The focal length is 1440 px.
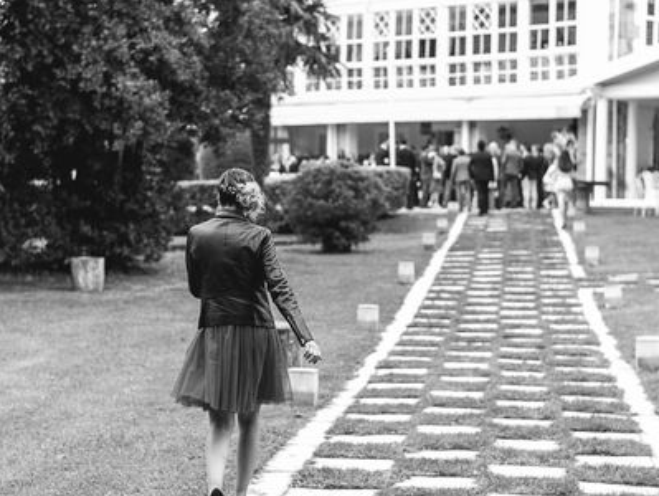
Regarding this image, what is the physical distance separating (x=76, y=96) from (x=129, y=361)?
254 inches

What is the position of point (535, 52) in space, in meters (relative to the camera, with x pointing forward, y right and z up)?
(39.23, 5.61, 5.32)

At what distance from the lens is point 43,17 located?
1797 cm

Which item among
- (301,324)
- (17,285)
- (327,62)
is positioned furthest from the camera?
(327,62)

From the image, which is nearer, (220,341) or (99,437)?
(220,341)

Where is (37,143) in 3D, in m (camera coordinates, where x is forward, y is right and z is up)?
(18.70, -3.82, 1.37)

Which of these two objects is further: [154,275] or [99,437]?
[154,275]

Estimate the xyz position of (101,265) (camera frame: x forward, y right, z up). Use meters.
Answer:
(18.89, -3.01, -0.23)

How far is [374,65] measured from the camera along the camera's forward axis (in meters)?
43.1

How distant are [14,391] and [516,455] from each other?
14.2 ft

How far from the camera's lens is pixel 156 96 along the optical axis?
57.8 feet

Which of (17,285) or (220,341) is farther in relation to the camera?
(17,285)

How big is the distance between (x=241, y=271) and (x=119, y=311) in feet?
32.3

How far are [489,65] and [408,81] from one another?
2.97m

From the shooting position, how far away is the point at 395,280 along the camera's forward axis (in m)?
20.8

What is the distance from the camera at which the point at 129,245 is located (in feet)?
67.8

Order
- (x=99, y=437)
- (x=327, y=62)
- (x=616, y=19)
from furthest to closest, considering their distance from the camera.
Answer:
(x=616, y=19) > (x=327, y=62) > (x=99, y=437)

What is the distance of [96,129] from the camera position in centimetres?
1900

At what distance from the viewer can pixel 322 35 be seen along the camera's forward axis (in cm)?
3000

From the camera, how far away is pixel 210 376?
23.2 feet

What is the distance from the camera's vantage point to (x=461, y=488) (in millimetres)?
7943

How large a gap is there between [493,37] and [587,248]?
1823 centimetres

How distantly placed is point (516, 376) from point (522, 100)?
27.5 meters
